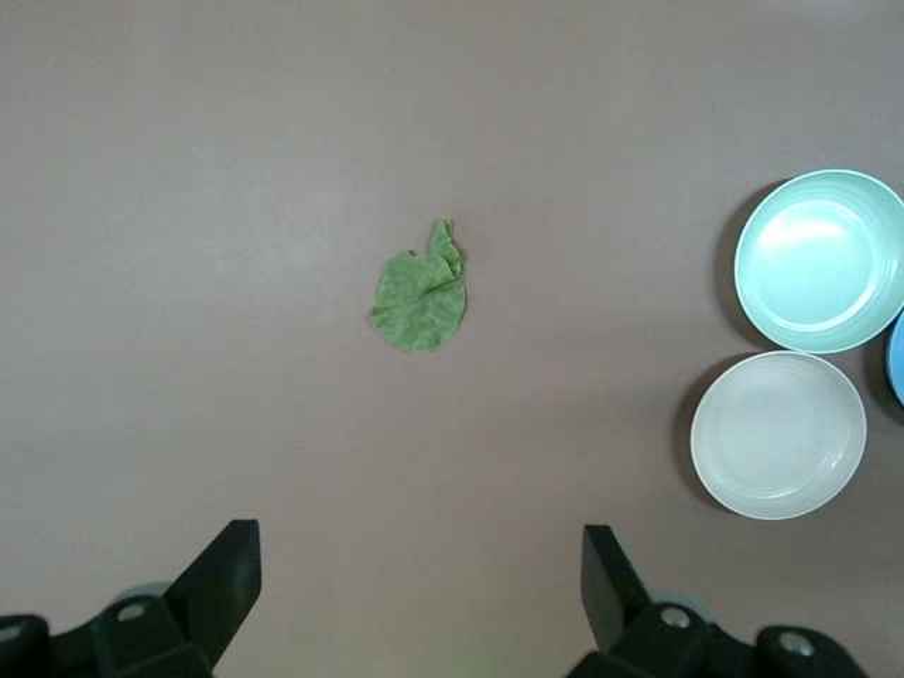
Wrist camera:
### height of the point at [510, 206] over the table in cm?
0.0 cm

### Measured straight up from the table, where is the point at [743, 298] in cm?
2.5 cm

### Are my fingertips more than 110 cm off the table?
no

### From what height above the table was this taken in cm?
62.7 cm

